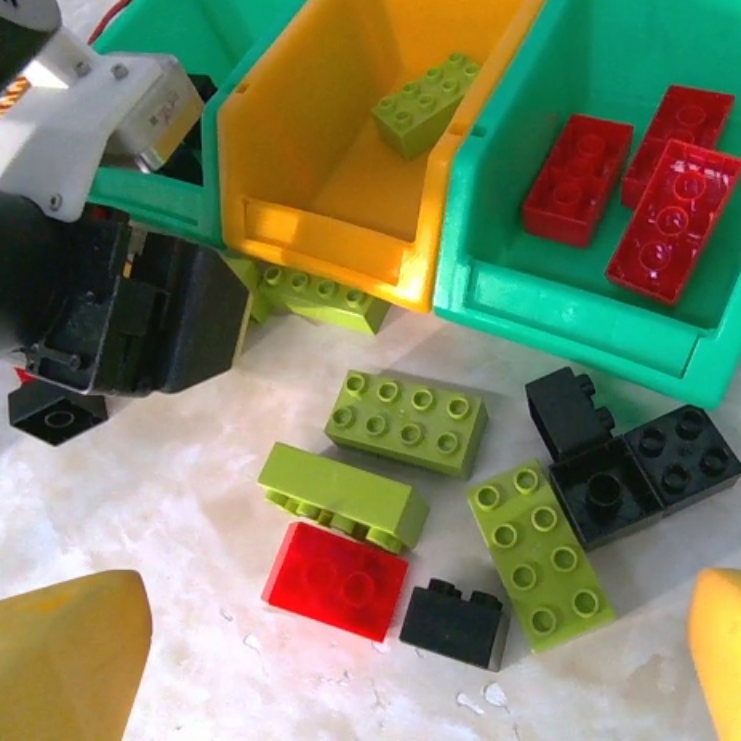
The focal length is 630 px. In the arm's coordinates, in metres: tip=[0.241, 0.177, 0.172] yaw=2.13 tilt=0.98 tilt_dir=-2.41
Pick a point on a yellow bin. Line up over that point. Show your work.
Yellow bin: pixel (328, 229)
Spot straight below the gripper: (526, 668)
Offset right in the picture ≈ -0.069 m
Offset up in the picture ≈ 0.180 m
Picture right, in the arm's axes = (cos(yaw), sin(yaw)) = (cos(2.13), sin(2.13)) = (-0.531, 0.848)
Picture up, in the arm's axes = (-sin(yaw), cos(yaw)) = (-0.848, -0.531)
Move = offset right * picture right + offset up * picture up = -0.069 * (-0.531, 0.848) + 0.180 * (-0.848, -0.531) = (-0.116, -0.154) m
Target = tip + move = (0.241, 0.177) + (-0.116, -0.154) = (0.125, 0.023) m
Length of the move = sqrt((-0.116)^2 + (-0.154)^2) = 0.193 m
Lined up before the move (within 0.02 m)? 0.193 >= 0.02, so no
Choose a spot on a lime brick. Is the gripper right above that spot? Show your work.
Lime brick: pixel (426, 101)
Spot straight below the gripper: (526, 668)
Offset right in the picture ≈ -0.027 m
Offset up in the picture ≈ 0.280 m
Picture right, in the arm's axes = (cos(yaw), sin(yaw)) = (cos(2.13), sin(2.13)) = (-0.531, 0.848)
Picture up, in the arm's axes = (-sin(yaw), cos(yaw)) = (-0.848, -0.531)
Move = offset right * picture right + offset up * picture up = -0.027 * (-0.531, 0.848) + 0.280 * (-0.848, -0.531) = (-0.223, -0.172) m
Target = tip + move = (0.241, 0.177) + (-0.223, -0.172) = (0.018, 0.005) m
Length of the move = sqrt((-0.223)^2 + (-0.172)^2) = 0.282 m
Lined up (within 0.02 m)? 0.282 >= 0.02, so no
